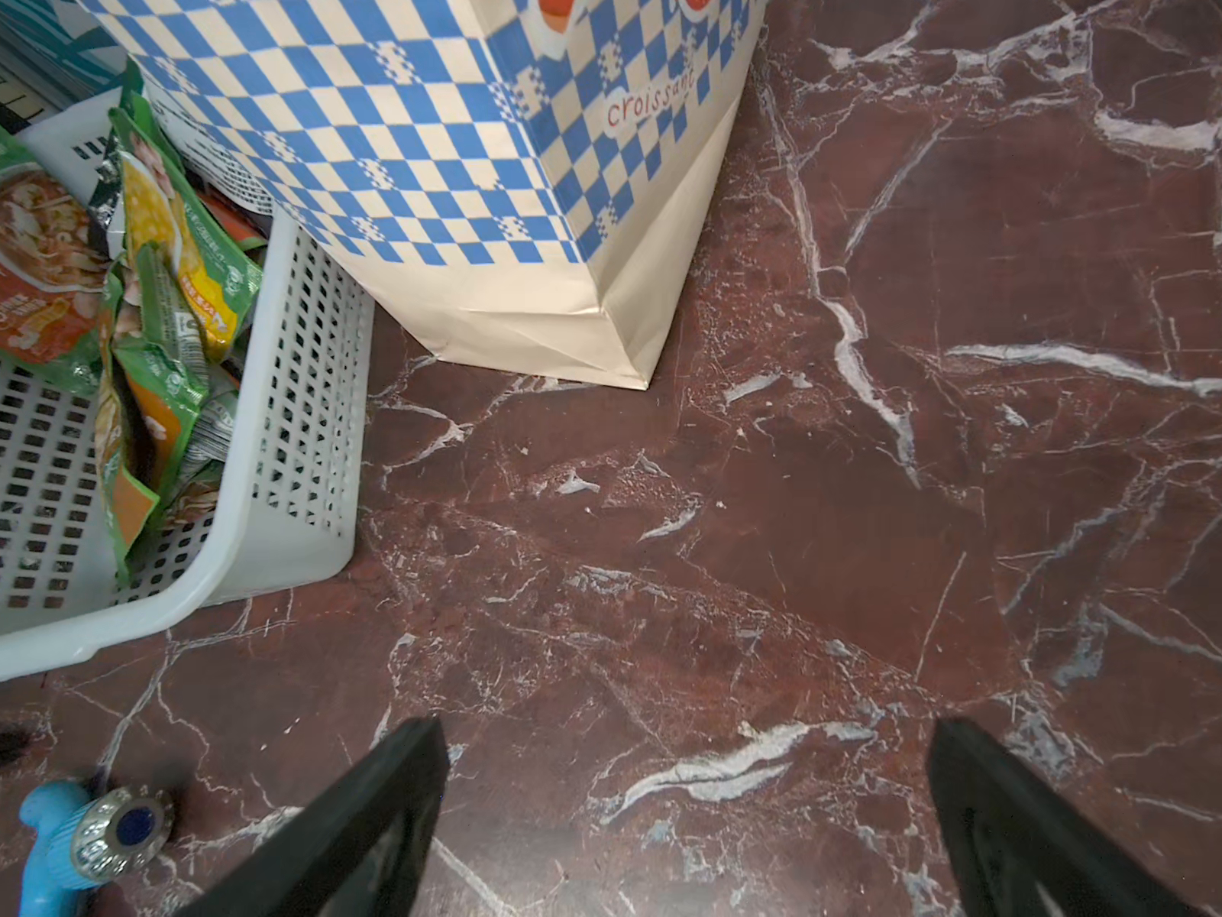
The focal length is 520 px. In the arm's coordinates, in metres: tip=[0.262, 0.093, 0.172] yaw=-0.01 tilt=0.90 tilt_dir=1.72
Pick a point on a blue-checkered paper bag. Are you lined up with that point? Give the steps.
Blue-checkered paper bag: pixel (489, 144)
Going straight down, the gripper lands at: (753, 718)
Gap right in the picture: about -0.069 m
Gap up in the picture: about 0.167 m
Picture right, in the arm's axes = (cos(yaw), sin(yaw)) = (cos(-0.01), sin(-0.01)) = (1.000, -0.010)
Picture up, in the arm's axes = (-sin(yaw), cos(yaw)) = (0.010, 1.000)
Move = gap right * picture right + gap up * picture up = -0.069 * (1.000, -0.010) + 0.167 * (0.010, 1.000) = (-0.067, 0.168) m
New position = tip + move = (0.262, 0.093) + (-0.067, 0.168) = (0.195, 0.261) m
Distance to move = sqrt((-0.067)^2 + 0.168^2) = 0.181 m
Lined up (within 0.02 m)? 0.181 >= 0.02, so no
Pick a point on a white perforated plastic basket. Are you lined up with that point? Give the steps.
White perforated plastic basket: pixel (214, 571)
Going straight down, the gripper lands at: (753, 718)
Gap right in the picture: about -0.197 m
Gap up in the picture: about 0.047 m
Picture right, in the arm's axes = (cos(yaw), sin(yaw)) = (cos(-0.01), sin(-0.01)) = (1.000, -0.010)
Picture up, in the arm's axes = (-sin(yaw), cos(yaw)) = (0.010, 1.000)
Move = gap right * picture right + gap up * picture up = -0.197 * (1.000, -0.010) + 0.047 * (0.010, 1.000) = (-0.197, 0.049) m
New position = tip + move = (0.262, 0.093) + (-0.197, 0.049) = (0.065, 0.142) m
Distance to move = sqrt((-0.197)^2 + 0.049^2) = 0.203 m
Lined up (within 0.02 m)? 0.203 >= 0.02, so no
